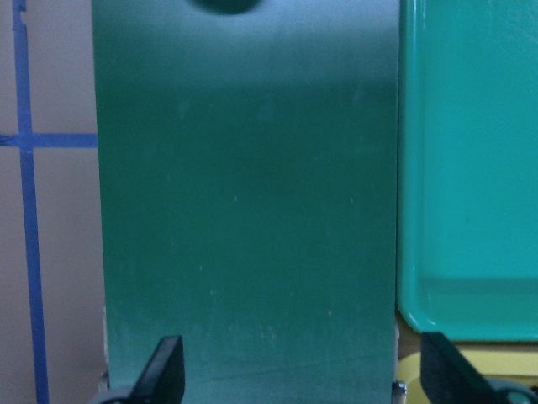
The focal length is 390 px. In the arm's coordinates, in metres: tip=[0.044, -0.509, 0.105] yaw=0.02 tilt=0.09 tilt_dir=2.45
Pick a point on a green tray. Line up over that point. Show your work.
Green tray: at (467, 215)
Where the gripper would land: (299, 311)
Gap right in the picture ≈ 0.109 m
Gap up in the picture ≈ 0.041 m
Picture right, in the arm's axes = (cos(yaw), sin(yaw)) = (cos(0.02), sin(0.02)) = (1.000, 0.020)
Picture up, in the arm's axes = (-sin(yaw), cos(yaw)) = (-0.020, 1.000)
Move = gap right · picture right + gap up · picture up = 0.109 · (1.000, 0.020) + 0.041 · (-0.020, 1.000) = (0.108, 0.043) m
Target = tip + move = (0.044, -0.509) + (0.108, 0.043) = (0.152, -0.466) m
Length of the move = √(0.108² + 0.043²) = 0.116 m
Lined up already (within 0.02 m)? 0.116 ≥ 0.02, so no
